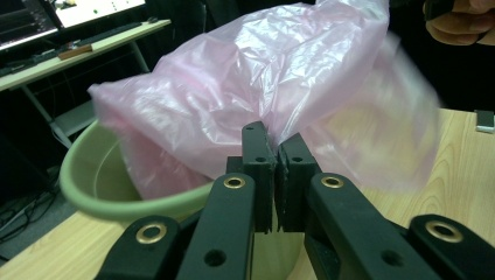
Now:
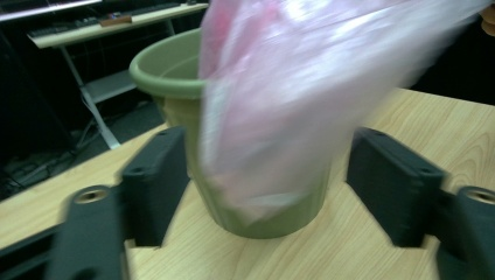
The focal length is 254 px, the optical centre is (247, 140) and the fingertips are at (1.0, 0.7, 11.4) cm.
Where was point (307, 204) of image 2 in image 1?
[280, 265]
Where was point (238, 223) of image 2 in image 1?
out of view
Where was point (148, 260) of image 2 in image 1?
out of view
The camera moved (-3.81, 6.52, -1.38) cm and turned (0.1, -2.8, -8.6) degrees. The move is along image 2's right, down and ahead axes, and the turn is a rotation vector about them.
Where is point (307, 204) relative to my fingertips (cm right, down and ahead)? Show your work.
Same point in image 1: (280, 265)
Lens distortion: small
Corrected for the turn = (280, 265) rotated by (-0.1, 2.8, 8.6) degrees = (273, 271)
Shift in y = 271 - 204 = 67 px
Pixels from centre = 271 - 140 = 131 px
Depth = (focal length × move down - pixels from centre × move ahead) / shift = (254 × 6.52 - 131 × (-1.38)) / 67 = (1656.08 - (-180.78)) / 67 = 1836.86 / 67 = 27.4 cm
Right of the camera = (x - centre x) × depth / focal length = (307 - 247) × 27.4 / 254 = 6.5 cm
Down from the camera = (y - centre y) × depth / focal length = (204 - 140) × 27.4 / 254 = 6.9 cm
Offset = (right, down, depth) - fingertips = (6.5, 6.9, 27.4) - (1.0, 0.7, 11.4) = (5.5, 6.2, 16.0) cm
If I closed now, would that point be between the fingertips? no
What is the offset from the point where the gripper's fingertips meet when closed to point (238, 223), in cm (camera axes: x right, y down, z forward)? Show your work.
Same point in image 1: out of view, so can't triangulate
Depth ≈ 27.6 cm
Right of the camera = (x - centre x) × depth / focal length = (238 - 247) × 27.6 / 254 = -1.0 cm
Down from the camera = (y - centre y) × depth / focal length = (223 - 140) × 27.6 / 254 = 9.0 cm
Offset = (right, down, depth) - fingertips = (-1.0, 9.0, 27.6) - (1.0, 0.7, 11.4) = (-2.0, 8.3, 16.2) cm
If I closed now, would that point be between the fingertips? no
